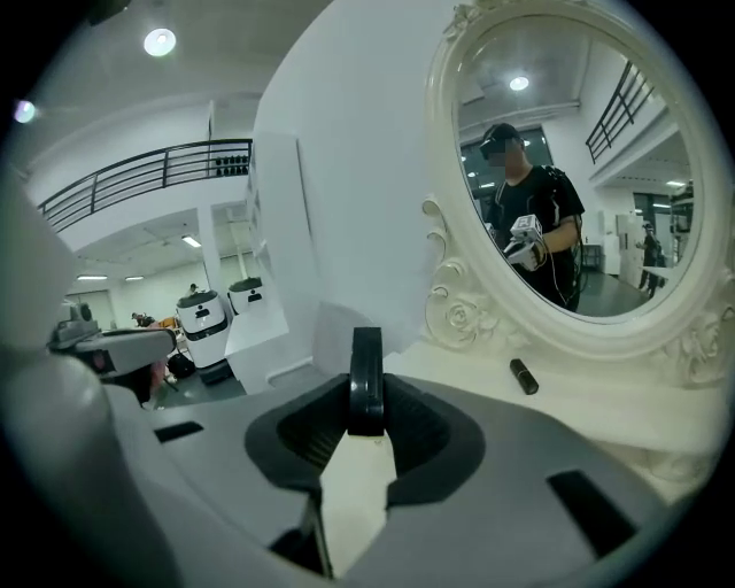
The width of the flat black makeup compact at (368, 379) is 0.020 m.
